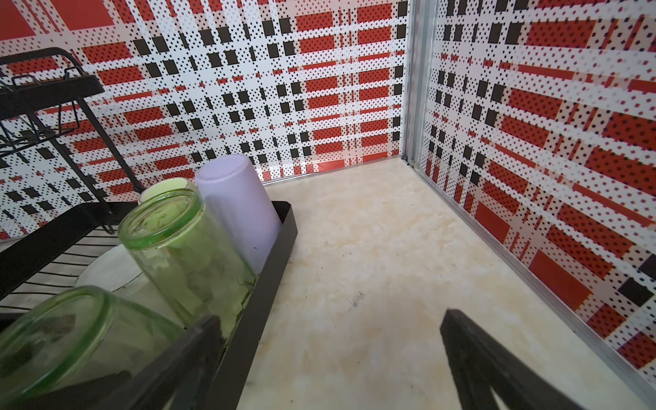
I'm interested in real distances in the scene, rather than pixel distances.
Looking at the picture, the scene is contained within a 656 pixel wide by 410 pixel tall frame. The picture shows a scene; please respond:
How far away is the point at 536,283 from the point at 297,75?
0.52 metres

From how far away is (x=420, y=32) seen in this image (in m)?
0.45

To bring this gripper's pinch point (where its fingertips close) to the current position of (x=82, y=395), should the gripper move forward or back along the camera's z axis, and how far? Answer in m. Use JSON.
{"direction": "forward", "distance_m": 0.018}

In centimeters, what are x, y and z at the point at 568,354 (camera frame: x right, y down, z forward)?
(23.6, 14.1, 22.6)

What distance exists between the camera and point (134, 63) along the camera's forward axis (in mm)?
412

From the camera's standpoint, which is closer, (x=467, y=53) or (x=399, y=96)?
(x=467, y=53)

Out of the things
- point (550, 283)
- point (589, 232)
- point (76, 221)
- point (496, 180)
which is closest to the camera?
point (589, 232)

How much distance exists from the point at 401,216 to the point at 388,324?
0.19m

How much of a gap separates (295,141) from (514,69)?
0.42 meters

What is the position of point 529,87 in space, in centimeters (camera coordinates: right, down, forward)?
(24.8, -13.2, 28.6)

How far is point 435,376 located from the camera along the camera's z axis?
22.3 cm

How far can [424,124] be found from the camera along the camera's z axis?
519 millimetres

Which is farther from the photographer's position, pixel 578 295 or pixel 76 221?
pixel 76 221

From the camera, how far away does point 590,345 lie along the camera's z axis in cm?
24.1

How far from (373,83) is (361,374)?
49.7 cm

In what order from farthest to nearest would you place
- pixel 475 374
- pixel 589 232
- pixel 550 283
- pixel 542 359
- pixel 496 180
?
pixel 496 180
pixel 550 283
pixel 589 232
pixel 542 359
pixel 475 374

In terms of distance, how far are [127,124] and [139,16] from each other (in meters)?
0.19

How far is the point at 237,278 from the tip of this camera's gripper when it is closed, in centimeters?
16.3

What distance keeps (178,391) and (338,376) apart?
20.0 cm

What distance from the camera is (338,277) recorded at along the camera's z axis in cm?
32.3

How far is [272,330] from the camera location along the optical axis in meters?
0.27

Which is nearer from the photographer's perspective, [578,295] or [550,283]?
[578,295]

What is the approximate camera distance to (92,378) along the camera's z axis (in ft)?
0.39

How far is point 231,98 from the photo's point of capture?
480 millimetres

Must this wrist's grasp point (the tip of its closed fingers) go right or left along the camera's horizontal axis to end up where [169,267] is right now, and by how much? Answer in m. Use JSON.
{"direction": "left", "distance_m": 0.128}

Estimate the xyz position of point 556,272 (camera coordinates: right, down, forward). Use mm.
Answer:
(295, 86, 299)

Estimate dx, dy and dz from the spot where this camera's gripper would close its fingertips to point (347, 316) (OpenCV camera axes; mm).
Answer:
(21, 79, 184)
